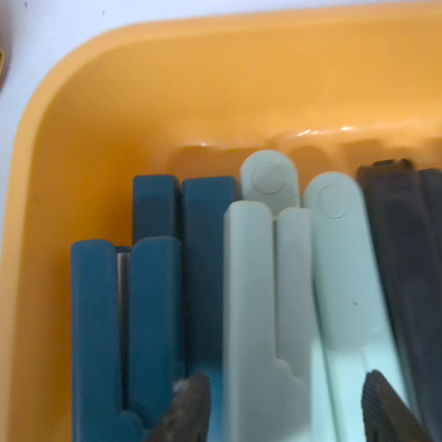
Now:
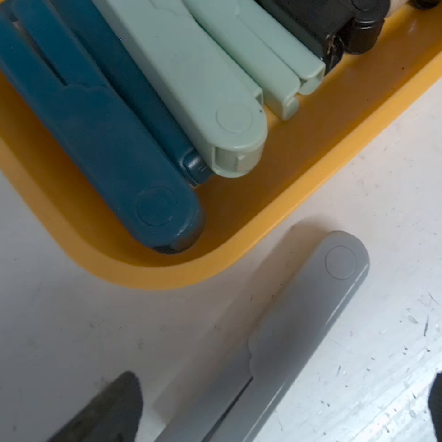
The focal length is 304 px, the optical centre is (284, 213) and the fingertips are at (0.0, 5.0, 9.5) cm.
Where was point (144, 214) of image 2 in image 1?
out of view
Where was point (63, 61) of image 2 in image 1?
[141, 367]
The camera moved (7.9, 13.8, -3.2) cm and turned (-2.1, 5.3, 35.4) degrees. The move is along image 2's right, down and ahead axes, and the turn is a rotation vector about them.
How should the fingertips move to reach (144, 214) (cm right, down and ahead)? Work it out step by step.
In image 1: out of view, so can't triangulate
Depth by eye ≈ 12.5 cm
Right of the camera = (x − centre x) × depth / focal length = (144 − 284) × 12.5 / 304 = -5.8 cm
Down from the camera = (y − centre y) × depth / focal length = (214 − 213) × 12.5 / 304 = 0.0 cm
From the fingertips = (right, down, depth) − fingertips = (-5.8, 0.0, 12.5) − (0.0, 5.0, 9.5) = (-5.8, -5.0, 3.0) cm
Would closing now pinch that exact spot? no
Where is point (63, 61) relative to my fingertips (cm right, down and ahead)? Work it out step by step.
In image 1: (141, 367)
Lens distortion: small
Without the rotation = (141, 367) rotated by (2.1, -5.3, -35.4) degrees = (227, 421)
Shift in y = 421 − 61 = 360 px
Pixels from centre = 421 − 213 = 208 px
Depth = (focal length × move down − pixels from centre × move ahead) / shift = (304 × 13.8 − 208 × (-3.2)) / 360 = (4195.2 − (-665.6)) / 360 = 4860.8 / 360 = 13.5 cm
Right of the camera ≈ -9.8 cm
Down from the camera ≈ -6.3 cm
From the fingertips = (right, down, depth) − fingertips = (-9.8, -6.3, 13.5) − (0.0, 5.0, 9.5) = (-9.8, -11.3, 4.0) cm
Would closing now pinch that exact spot? no
